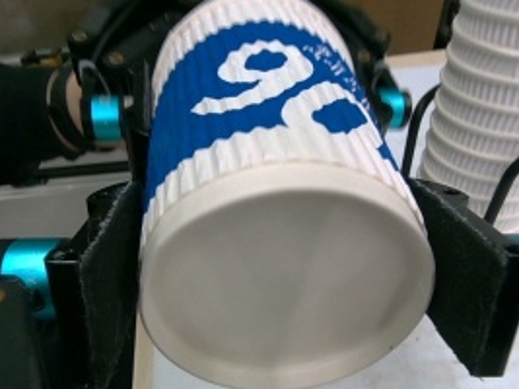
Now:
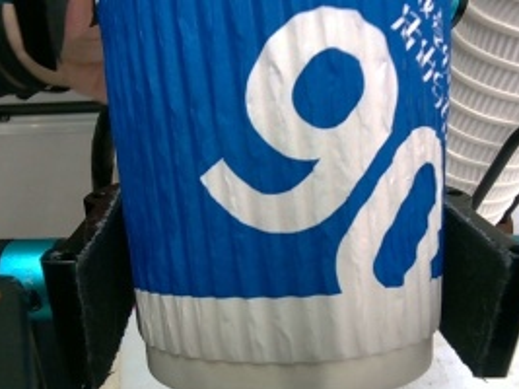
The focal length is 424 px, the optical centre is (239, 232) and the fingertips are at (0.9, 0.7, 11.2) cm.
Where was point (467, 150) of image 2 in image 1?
[469, 186]
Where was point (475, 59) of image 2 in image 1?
[464, 104]
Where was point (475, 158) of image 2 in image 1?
[477, 193]
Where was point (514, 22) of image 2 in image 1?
[493, 71]
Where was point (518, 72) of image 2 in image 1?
[504, 114]
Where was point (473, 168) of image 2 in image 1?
[477, 202]
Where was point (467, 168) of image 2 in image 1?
[472, 202]
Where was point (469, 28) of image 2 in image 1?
[456, 79]
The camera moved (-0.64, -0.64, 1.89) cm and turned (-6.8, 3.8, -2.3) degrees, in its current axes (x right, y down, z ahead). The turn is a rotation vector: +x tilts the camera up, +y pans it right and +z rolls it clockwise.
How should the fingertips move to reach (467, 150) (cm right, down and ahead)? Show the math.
Match in image 1: (469, 186)
Lens distortion: small
Corrected for the turn = (469, 186) rotated by (6.8, -3.8, 2.3) degrees = (440, 145)
Shift in x = 440 - 467 = -27 px
Pixels from centre = 440 - 239 = 201 px
Depth = (focal length * move right - pixels from centre * move ahead) / shift = (424 * (-0.64) - 201 * 1.89) / (-27) = (-271.36 - 379.89) / (-27) = -651.25 / (-27) = 24.1 cm
Right of the camera = (x - centre x) * depth / focal length = (467 - 239) * 24.1 / 424 = 13.0 cm
Down from the camera = (y - centre y) * depth / focal length = (150 - 232) * 24.1 / 424 = -4.7 cm
From the fingertips = (right, down, depth) - fingertips = (13.0, -4.7, 24.1) - (0.9, 0.7, 11.2) = (12.1, -5.4, 12.9) cm
Would closing now pinch that exact spot? no
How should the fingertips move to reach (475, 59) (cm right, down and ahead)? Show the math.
Match in image 1: (464, 104)
Lens distortion: small
Corrected for the turn = (464, 104) rotated by (6.8, -3.8, 2.3) degrees = (444, 61)
Shift in x = 444 - 475 = -31 px
Pixels from centre = 444 - 239 = 205 px
Depth = (focal length * move right - pixels from centre * move ahead) / shift = (424 * (-0.64) - 205 * 1.89) / (-31) = (-271.36 - 387.45) / (-31) = -658.81 / (-31) = 21.3 cm
Right of the camera ~ 12.0 cm
Down from the camera ~ -8.8 cm
From the fingertips = (right, down, depth) - fingertips = (12.0, -8.8, 21.3) - (0.9, 0.7, 11.2) = (11.1, -9.5, 10.1) cm
Would closing now pinch that exact spot? no
